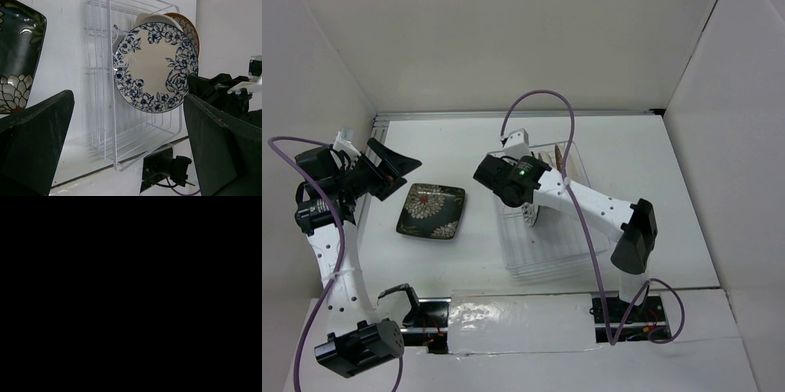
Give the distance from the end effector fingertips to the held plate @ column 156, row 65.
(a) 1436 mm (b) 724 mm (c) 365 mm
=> c
